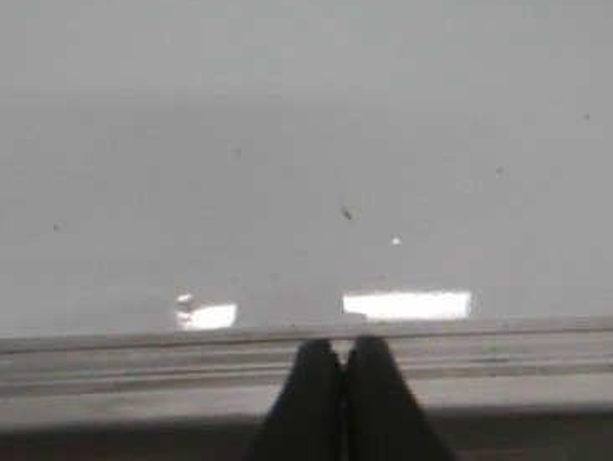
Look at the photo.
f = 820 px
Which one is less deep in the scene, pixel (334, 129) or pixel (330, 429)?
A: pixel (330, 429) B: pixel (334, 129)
A
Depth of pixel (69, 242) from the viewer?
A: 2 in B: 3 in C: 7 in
C
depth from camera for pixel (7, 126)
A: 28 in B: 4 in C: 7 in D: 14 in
C
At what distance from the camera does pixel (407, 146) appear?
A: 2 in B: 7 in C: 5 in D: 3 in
B
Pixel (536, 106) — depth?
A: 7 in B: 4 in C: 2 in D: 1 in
A
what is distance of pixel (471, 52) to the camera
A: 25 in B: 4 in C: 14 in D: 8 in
D
